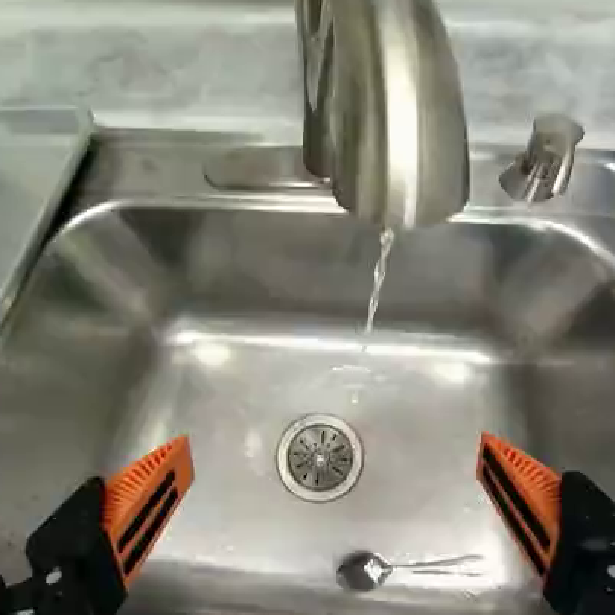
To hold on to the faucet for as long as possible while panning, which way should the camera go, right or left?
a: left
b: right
b
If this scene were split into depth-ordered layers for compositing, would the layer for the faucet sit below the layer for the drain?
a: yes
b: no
b
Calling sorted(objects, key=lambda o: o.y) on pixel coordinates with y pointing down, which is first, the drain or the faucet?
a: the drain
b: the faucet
b
